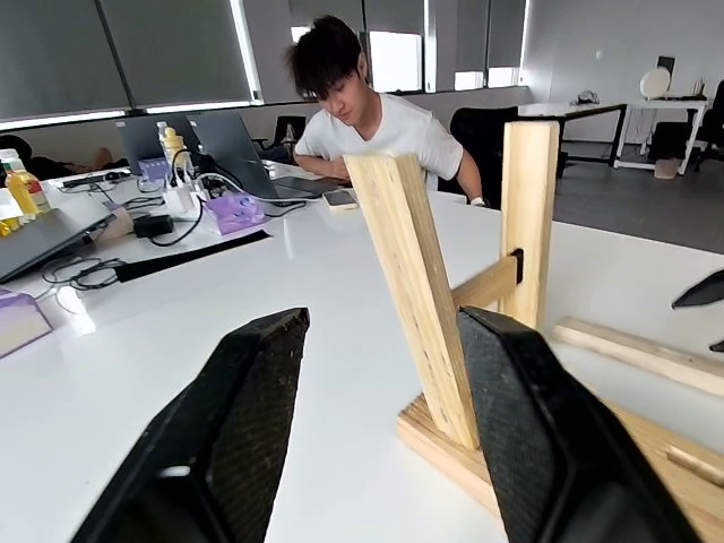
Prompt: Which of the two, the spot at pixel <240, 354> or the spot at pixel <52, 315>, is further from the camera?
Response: The spot at pixel <52, 315>.

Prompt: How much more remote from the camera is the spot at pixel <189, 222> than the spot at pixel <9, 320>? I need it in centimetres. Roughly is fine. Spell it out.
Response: Forty-four centimetres.

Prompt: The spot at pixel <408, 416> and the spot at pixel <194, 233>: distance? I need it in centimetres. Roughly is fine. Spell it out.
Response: Seventy-one centimetres.

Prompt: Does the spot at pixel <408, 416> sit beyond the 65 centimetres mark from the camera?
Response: No.

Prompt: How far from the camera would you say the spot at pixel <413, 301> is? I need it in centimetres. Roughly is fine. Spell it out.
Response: Twenty-one centimetres.

